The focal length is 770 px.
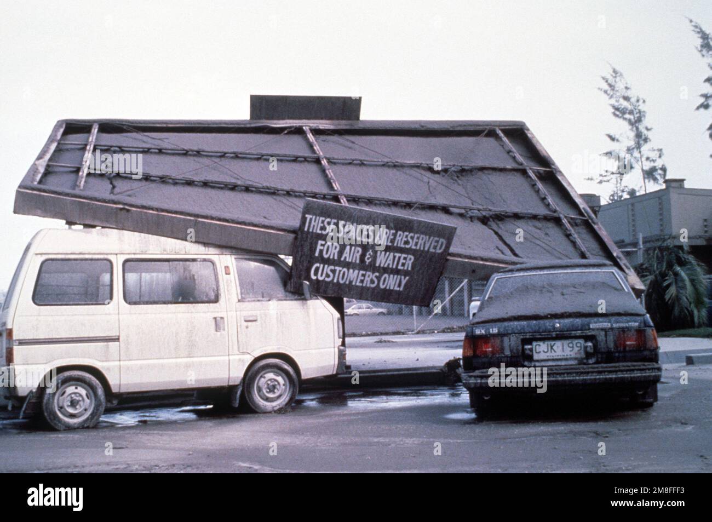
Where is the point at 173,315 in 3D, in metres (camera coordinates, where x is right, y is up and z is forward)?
(-1.98, -0.59, 8.34)

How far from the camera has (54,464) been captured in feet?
19.0

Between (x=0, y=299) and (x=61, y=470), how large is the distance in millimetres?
6606

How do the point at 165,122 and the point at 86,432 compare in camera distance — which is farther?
the point at 165,122

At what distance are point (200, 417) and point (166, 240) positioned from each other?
6.79ft

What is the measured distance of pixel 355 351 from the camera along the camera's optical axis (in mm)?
17906

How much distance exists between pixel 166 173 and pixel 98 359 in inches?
150

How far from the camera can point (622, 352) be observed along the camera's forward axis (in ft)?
22.5

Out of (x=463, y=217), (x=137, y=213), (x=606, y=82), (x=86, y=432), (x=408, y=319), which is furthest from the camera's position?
(x=606, y=82)

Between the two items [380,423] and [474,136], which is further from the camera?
[474,136]

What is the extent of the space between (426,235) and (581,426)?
4.26 metres

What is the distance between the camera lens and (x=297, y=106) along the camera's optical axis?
13.3m

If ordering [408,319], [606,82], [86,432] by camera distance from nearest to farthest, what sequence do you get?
[86,432] → [408,319] → [606,82]

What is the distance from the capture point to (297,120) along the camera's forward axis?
13.1 meters

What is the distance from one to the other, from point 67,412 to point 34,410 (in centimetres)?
31

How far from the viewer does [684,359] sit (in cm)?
1292

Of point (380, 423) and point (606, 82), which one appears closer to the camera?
point (380, 423)

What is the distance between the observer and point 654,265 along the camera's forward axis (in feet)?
66.2

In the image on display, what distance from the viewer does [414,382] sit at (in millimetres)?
12031

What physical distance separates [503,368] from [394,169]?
5.82 meters

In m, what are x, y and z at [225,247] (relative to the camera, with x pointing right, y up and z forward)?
(-1.55, 0.16, 9.16)

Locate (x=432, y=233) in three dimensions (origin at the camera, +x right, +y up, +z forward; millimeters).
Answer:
(1056, 376, 10523)
